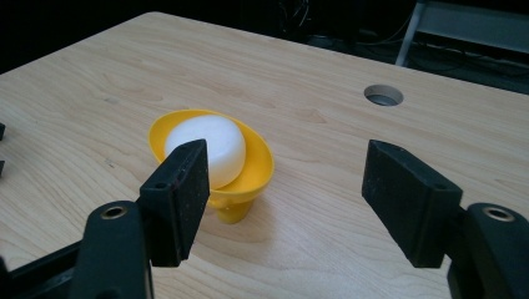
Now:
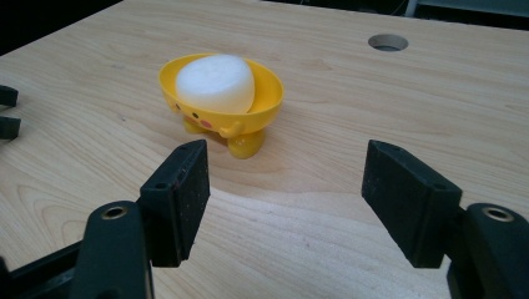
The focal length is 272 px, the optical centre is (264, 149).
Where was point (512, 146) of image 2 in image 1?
hidden
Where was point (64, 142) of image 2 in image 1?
[48, 188]
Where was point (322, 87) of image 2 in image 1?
[315, 144]
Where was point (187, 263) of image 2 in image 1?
out of view
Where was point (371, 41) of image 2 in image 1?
[366, 91]
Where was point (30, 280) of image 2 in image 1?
on the gripper
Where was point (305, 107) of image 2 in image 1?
[296, 166]
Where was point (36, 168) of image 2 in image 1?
[16, 218]
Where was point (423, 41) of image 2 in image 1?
[418, 96]
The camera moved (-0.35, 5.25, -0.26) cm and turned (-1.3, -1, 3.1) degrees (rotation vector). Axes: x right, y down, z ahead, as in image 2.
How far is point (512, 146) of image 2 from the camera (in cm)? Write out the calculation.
In image 1: hidden, so can't triangulate
Depth ≈ 22.3 cm
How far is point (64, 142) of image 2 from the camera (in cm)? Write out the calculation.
In image 1: (48, 188)
Lens distortion: small
With the camera's turn undone = (48, 188) rotated by (1.3, 1, -3.1) degrees = (59, 193)
Shift in y = 193 − 142 = 51 px
Pixels from centre = 193 − 149 = 44 px
Depth = (focal length × move down − pixels from centre × move ahead) / shift = (272 × 5.25 − 44 × (-0.26)) / 51 = (1428 − (-11.44)) / 51 = 1439.44 / 51 = 28.2 cm
